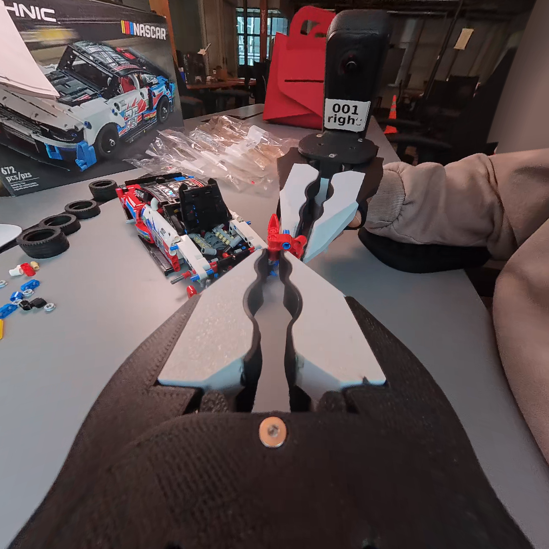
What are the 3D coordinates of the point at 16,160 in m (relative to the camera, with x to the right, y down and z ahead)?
(-0.428, -0.189, 0.383)

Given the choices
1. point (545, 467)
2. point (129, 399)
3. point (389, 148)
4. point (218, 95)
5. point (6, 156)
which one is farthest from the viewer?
point (218, 95)

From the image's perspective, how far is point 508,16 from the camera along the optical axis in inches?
153.81

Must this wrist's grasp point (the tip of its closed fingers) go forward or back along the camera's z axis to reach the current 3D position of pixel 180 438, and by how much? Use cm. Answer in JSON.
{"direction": "back", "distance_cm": 10.4}

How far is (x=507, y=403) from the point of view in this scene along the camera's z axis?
0.19 meters

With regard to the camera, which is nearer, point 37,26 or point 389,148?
point 37,26

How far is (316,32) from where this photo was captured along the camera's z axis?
733mm

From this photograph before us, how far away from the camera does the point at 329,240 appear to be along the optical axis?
0.17 metres

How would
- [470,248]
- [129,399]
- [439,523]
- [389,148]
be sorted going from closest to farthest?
[439,523] < [129,399] < [470,248] < [389,148]

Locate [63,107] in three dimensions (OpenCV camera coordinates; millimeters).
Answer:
(-367, -291, 402)

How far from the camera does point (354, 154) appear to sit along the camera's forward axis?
207 millimetres

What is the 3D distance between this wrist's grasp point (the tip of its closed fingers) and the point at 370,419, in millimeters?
111

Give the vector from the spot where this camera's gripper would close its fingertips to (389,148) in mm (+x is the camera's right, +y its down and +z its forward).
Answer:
(368, -390, 588)

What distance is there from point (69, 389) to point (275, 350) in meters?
0.16

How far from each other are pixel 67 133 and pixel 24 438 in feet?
1.64

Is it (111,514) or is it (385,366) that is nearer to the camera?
(111,514)

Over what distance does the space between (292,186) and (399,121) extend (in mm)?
1477

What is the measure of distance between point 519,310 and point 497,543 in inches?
10.36

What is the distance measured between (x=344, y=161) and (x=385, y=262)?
169 mm

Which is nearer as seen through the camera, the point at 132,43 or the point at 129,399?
the point at 129,399

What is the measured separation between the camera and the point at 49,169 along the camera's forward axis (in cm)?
41.9

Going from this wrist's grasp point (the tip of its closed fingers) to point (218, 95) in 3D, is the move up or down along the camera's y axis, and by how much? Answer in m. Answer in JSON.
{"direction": "up", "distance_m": 0.942}

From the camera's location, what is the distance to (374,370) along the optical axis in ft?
0.22

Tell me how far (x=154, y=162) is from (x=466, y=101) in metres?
4.58

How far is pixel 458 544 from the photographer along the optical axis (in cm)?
3.7

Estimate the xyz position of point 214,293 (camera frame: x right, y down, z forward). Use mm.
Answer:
(-25, 8, 97)

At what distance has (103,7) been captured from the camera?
15.46 inches
